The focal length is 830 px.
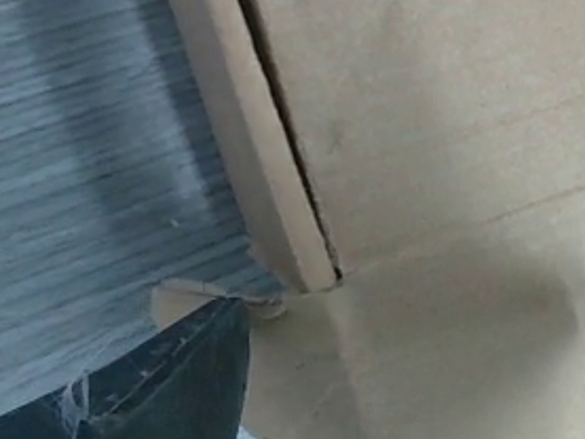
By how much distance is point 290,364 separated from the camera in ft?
0.505

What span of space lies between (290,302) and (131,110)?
6.7 centimetres

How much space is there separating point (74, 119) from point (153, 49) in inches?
0.88

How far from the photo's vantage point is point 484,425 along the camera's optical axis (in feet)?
0.491

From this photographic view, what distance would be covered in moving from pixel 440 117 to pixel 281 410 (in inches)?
2.53

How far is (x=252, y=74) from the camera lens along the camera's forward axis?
13.3 centimetres

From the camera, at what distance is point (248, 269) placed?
0.201m

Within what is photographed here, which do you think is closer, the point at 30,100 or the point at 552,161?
the point at 552,161

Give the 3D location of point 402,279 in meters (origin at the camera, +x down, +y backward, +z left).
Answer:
(0.010, -0.142, -0.019)

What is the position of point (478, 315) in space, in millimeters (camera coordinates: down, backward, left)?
(17, -146, -33)

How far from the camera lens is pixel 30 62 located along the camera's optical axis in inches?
7.23

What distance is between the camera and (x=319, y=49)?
13.3 cm

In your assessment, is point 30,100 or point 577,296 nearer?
point 577,296

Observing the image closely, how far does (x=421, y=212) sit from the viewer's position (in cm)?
14.1

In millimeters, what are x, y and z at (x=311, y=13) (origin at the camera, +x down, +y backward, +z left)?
(-33, -132, -3)

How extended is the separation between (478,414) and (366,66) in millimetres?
66

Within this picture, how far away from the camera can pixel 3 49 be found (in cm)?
18.2

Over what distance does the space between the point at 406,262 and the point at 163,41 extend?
0.269ft

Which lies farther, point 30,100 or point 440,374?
point 30,100

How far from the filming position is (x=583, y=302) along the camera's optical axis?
0.498ft
